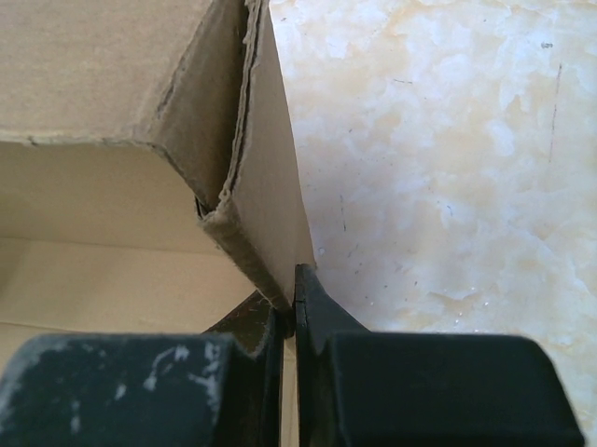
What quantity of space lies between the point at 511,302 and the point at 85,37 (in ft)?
0.751

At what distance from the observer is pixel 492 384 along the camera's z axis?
1.25 inches

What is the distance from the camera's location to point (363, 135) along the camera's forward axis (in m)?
0.245

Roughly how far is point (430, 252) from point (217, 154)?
7.13 inches

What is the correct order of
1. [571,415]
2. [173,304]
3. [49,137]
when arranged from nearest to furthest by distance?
[571,415]
[49,137]
[173,304]

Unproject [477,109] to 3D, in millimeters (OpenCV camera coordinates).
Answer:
(115, -76, 234)

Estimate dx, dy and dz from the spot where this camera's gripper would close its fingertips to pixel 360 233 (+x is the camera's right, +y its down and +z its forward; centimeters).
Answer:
(4.3, -1.6, 8.3)

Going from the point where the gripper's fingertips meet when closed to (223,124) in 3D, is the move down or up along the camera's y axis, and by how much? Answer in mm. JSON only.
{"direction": "up", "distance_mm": 41}

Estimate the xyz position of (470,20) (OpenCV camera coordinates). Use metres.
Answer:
(0.118, -0.141, 0.247)

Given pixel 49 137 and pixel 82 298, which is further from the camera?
pixel 82 298

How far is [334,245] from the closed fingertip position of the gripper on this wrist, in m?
0.089

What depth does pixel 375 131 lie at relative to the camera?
0.800ft

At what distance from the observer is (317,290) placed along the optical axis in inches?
4.44

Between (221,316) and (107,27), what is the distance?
0.623 ft

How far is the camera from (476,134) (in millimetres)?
231

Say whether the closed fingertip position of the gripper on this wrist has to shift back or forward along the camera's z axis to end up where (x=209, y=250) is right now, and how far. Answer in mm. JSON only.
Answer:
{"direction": "forward", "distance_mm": 89}

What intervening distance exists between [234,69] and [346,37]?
0.214 m

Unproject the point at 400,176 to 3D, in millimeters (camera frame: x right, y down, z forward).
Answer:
(66, -32, 235)

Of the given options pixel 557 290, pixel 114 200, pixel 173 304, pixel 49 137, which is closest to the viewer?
pixel 49 137

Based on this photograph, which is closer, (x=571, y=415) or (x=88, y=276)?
(x=571, y=415)

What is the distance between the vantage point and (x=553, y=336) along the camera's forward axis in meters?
0.201

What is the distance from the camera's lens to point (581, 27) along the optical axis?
23.2cm

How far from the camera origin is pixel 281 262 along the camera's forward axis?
4.05 inches

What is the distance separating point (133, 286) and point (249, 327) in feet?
0.629

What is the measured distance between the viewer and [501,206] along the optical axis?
0.720ft

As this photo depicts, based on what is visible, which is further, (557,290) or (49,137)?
(557,290)

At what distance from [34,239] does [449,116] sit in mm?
301
